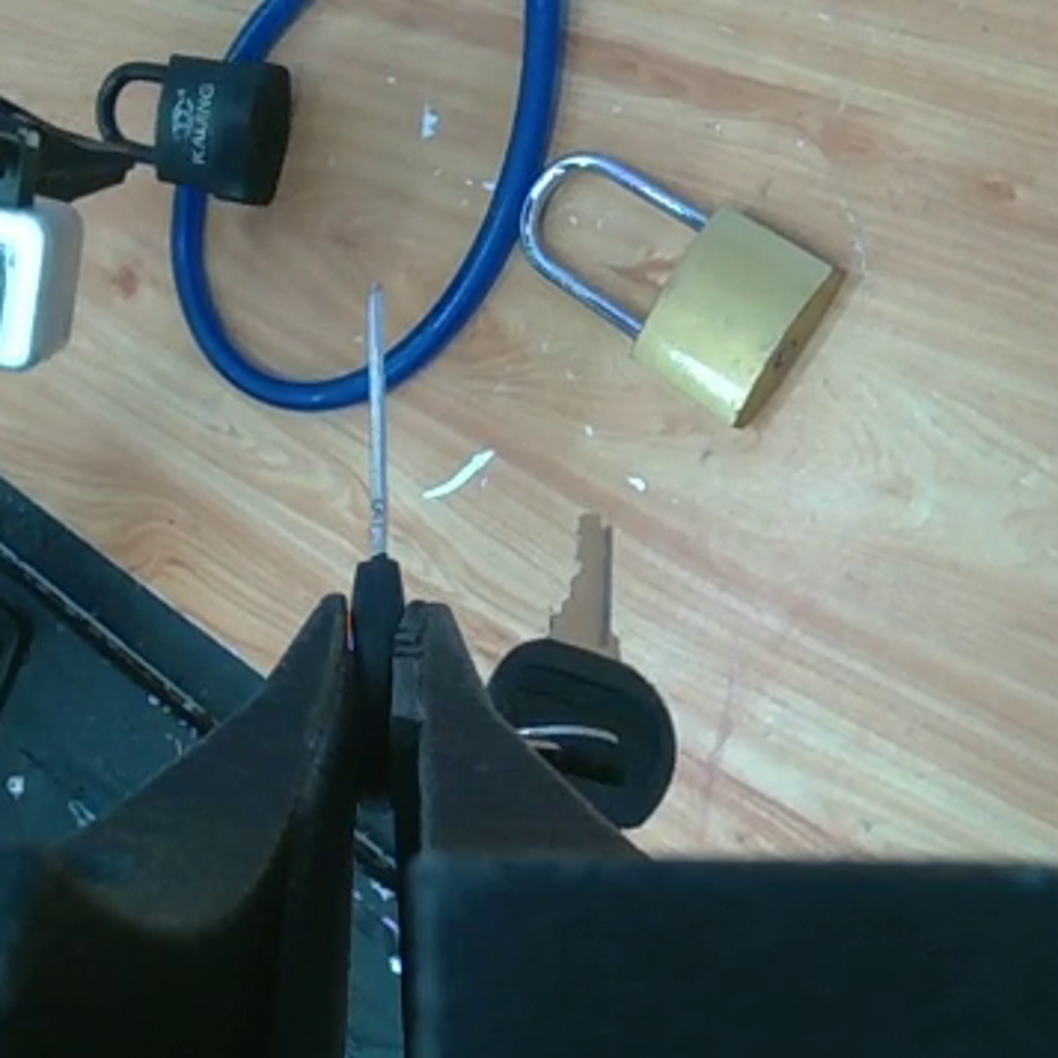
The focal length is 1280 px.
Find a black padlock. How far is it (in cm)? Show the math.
Location: (221, 105)
Edges: (189, 184), (200, 57)
Size in pixels = sqrt((200 - 189)^2 + (184 - 57)^2) = 127 px
True size ≈ 5.0 cm
Depth = focal length * true size / size in pixels = 1280 * 5.0 / 127 = 50.4 cm
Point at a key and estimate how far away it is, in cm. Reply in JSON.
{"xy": [572, 693], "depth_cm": 17.8}
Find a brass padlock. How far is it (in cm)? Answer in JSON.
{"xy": [720, 334], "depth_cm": 39.6}
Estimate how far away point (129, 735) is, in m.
0.556
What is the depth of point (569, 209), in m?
0.451
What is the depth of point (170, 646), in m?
0.554
